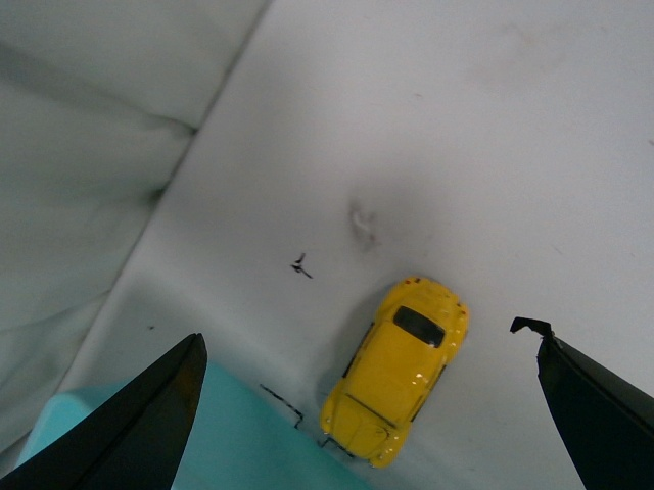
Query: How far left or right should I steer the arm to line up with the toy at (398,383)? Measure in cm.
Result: 2.5 right
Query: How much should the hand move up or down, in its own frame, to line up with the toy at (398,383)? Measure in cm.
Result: 8.1 down
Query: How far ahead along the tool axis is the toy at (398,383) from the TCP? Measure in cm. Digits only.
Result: 5.8
